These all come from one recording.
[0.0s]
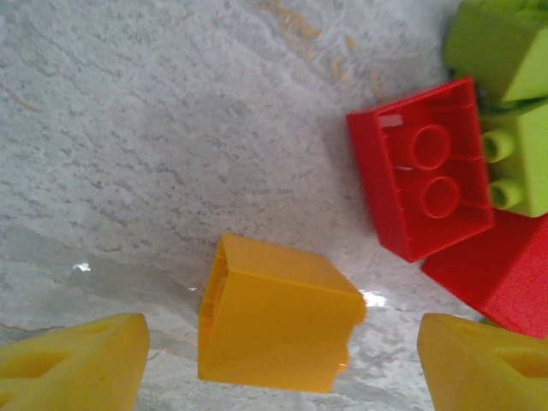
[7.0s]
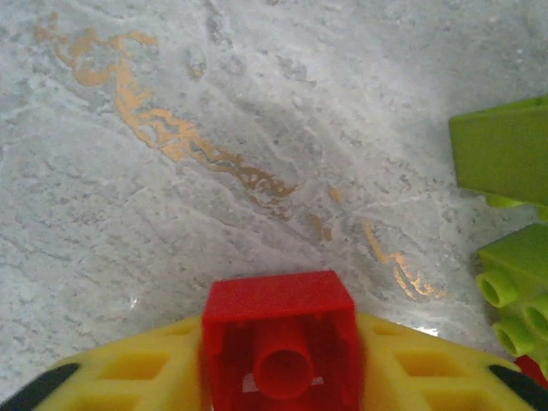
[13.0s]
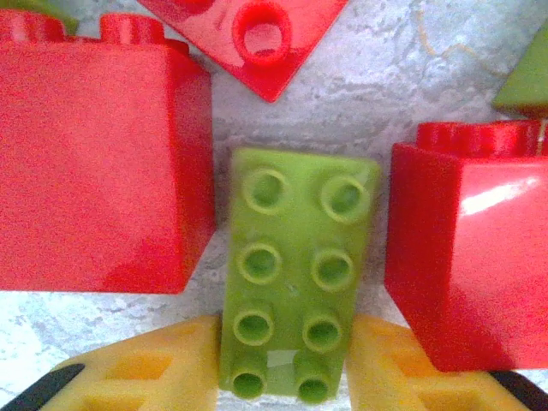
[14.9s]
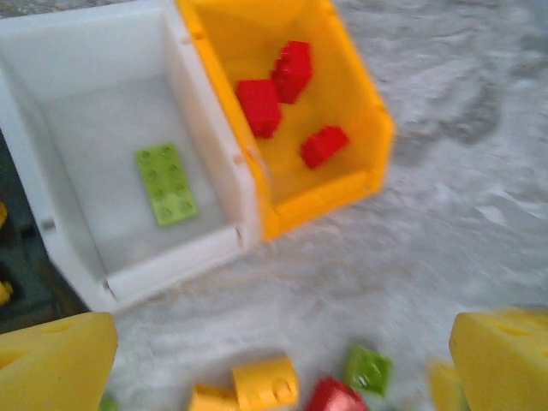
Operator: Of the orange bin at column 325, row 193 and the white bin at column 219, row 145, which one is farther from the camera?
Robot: the orange bin
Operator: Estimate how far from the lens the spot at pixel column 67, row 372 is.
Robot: 7.4 centimeters
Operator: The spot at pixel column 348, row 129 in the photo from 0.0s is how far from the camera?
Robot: 11.2 centimeters
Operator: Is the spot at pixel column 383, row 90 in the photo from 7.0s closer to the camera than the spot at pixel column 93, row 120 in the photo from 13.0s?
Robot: no
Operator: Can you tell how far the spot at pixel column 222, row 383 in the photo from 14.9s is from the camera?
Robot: 25.8 centimeters
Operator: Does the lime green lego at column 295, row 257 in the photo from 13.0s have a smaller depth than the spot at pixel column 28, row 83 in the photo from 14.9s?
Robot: yes
